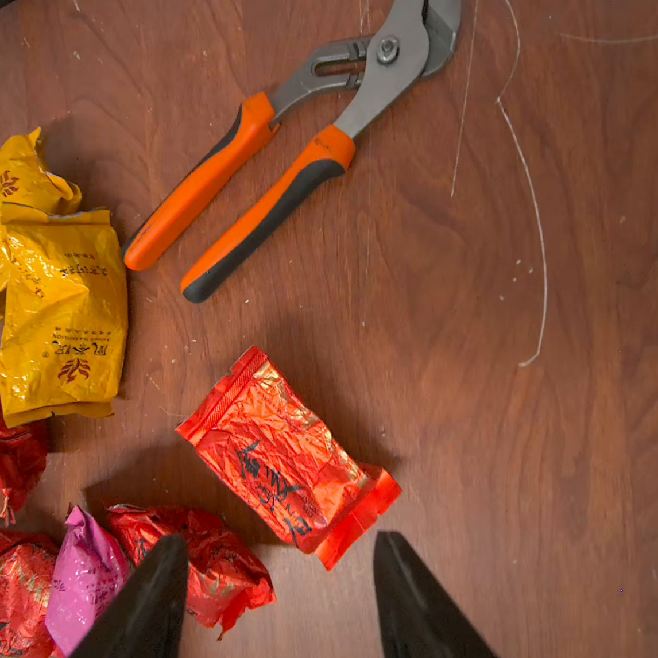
the yellow tea bag at column 62, row 350 side relative to gripper (left/right) - Left
the red tea bag at column 264, row 443 lateral offset relative to the gripper - Left by 0.4 inches
the yellow tea bag at column 62, row 350 forward distance from tips along the gripper's pointing direction - 4.2 inches
fingertip plane to the red tea bag at column 264, row 443 - 3.0 inches
